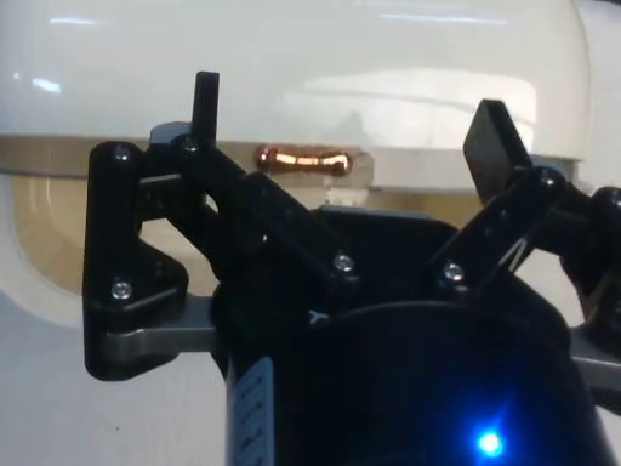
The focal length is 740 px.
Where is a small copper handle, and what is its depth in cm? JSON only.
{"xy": [274, 159], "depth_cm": 32.6}
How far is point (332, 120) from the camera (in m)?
0.340
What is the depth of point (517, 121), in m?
0.348
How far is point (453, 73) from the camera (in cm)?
34.6
